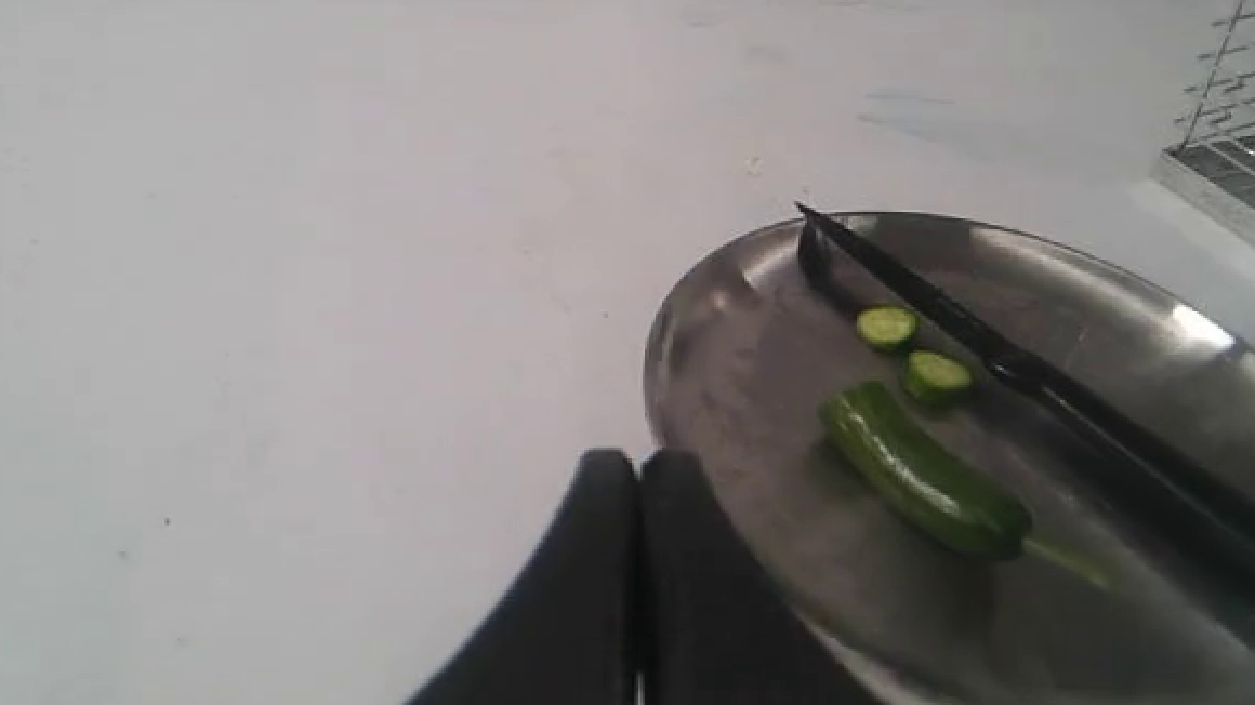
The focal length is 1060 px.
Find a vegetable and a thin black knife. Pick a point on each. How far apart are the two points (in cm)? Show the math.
Vegetable: pixel (883, 325), depth ≈ 42.0 cm
Thin black knife: pixel (1150, 476), depth ≈ 35.9 cm
Offset across the image ≈ 8.6 cm
Depth offset = 42.0 − 35.9 = 6.1 cm
Straight-line distance = √(offset across the image² + depth offset²) = √(8.6² + 6.1²) = 10.5 cm
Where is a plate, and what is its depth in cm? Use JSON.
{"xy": [1143, 664], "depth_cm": 30.2}
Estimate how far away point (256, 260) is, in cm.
42.8
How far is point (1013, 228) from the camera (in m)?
0.515
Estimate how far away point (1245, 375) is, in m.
0.409
